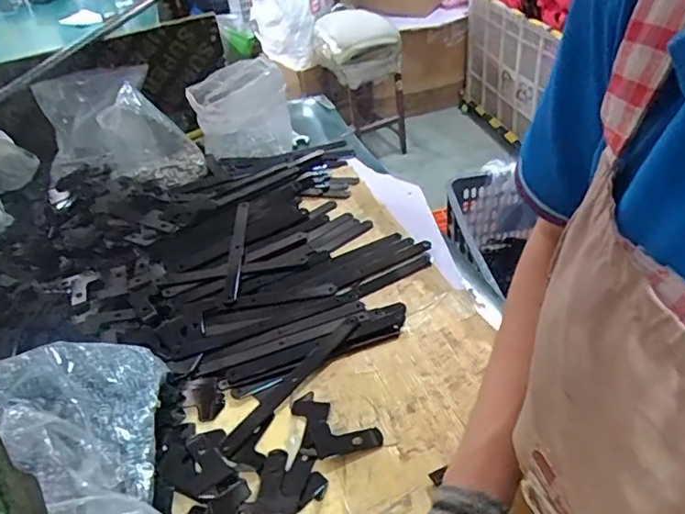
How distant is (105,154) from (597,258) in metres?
0.94

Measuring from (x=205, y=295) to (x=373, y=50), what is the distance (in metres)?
1.98

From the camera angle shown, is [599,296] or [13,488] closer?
[13,488]

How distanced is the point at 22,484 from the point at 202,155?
2.607 ft

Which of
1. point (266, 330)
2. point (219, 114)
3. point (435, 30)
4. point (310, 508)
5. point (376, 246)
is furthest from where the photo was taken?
point (435, 30)

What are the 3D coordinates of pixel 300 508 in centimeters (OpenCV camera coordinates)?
(-3.6, 20.9, 45.5)

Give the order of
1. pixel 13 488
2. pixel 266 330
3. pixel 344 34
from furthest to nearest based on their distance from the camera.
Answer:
pixel 344 34, pixel 266 330, pixel 13 488

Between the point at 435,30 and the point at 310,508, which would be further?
the point at 435,30

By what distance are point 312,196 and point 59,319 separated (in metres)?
0.39

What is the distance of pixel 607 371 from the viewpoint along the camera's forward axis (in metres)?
0.19

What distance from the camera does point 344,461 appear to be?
48.5 centimetres

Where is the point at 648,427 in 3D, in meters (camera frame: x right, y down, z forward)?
(0.096, 0.053, 0.176)

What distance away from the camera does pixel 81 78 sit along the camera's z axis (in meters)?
1.03

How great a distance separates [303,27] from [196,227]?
221.7cm

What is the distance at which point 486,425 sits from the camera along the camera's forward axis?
382 mm

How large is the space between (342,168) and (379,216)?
0.16 metres

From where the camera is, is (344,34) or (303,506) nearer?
(303,506)

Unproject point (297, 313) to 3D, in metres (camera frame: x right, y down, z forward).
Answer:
(-0.053, 0.067, 0.643)

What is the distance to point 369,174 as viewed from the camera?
869mm

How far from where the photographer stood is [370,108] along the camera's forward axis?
278.4 centimetres

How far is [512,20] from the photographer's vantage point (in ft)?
7.70

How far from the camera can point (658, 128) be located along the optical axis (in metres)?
0.20

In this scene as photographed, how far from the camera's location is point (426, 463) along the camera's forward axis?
1.558 ft
